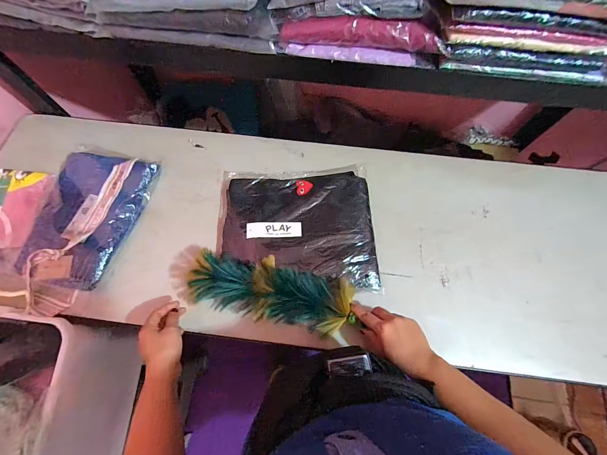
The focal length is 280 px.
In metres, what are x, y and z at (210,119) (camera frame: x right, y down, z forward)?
(-0.328, -0.381, 0.992)

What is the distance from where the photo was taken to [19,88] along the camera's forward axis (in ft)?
2.08

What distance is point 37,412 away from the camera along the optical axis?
1.447ft

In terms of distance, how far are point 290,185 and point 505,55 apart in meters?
0.42

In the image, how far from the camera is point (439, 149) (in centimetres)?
105.6

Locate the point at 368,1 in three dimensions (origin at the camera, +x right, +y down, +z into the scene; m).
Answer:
(0.094, -0.327, 0.408)

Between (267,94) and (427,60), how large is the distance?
69.8cm

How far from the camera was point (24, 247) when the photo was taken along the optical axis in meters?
0.55

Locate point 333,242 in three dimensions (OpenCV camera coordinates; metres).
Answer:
(0.059, 0.029, 0.548)

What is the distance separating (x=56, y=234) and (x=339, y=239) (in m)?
0.55

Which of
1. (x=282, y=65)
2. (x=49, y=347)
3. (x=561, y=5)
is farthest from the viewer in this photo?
(x=282, y=65)

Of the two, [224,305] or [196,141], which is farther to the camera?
[196,141]

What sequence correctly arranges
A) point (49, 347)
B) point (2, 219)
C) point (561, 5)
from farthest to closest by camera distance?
1. point (2, 219)
2. point (49, 347)
3. point (561, 5)

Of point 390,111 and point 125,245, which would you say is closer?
point 125,245

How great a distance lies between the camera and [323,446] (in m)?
0.25

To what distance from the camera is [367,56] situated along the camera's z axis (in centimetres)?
47.8

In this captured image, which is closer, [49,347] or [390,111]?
[49,347]

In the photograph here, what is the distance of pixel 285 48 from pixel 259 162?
241 millimetres

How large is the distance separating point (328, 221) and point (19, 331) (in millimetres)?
608

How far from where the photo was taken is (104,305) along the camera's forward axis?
551 millimetres

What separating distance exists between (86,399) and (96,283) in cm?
25.2

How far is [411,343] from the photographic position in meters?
0.44

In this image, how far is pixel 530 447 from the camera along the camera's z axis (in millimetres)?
330
